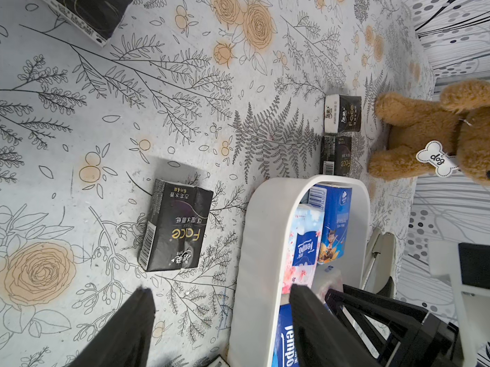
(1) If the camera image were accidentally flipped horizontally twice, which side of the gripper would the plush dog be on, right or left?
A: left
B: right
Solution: B: right
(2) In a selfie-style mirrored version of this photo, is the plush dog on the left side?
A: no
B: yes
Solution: B: yes
